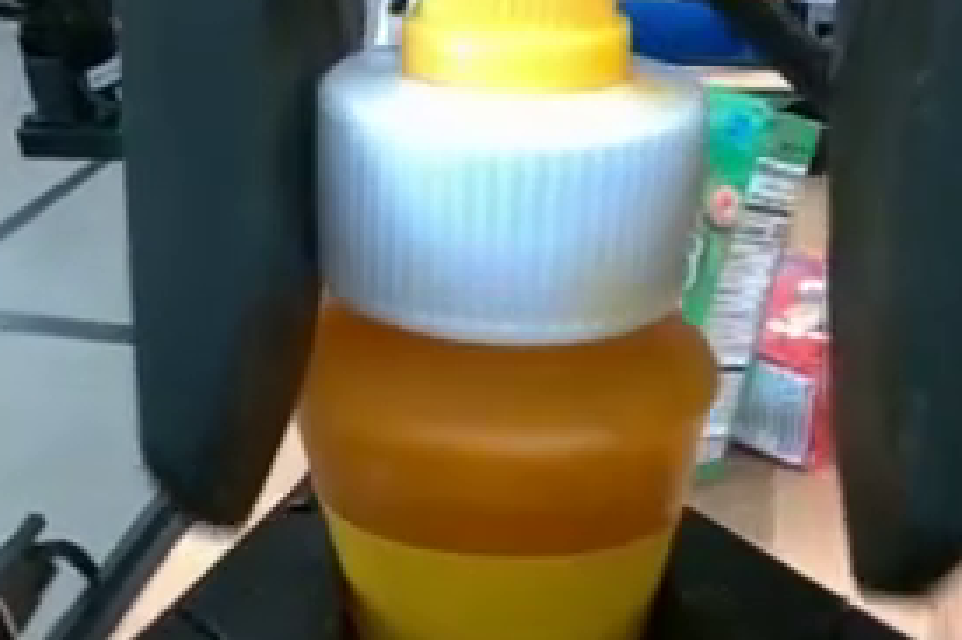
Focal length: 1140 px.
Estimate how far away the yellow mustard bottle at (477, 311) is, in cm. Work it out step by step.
Real size ≈ 2.5 cm
Edges: (323, 311), (676, 311)
Size in the image = 676 - 323 = 353 px
Distance from the camera = focal length * real size / size in the image = 1140 * 2.5 / 353 = 8.1 cm
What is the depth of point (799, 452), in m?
0.37
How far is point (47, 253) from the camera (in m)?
2.71
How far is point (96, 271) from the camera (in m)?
2.58
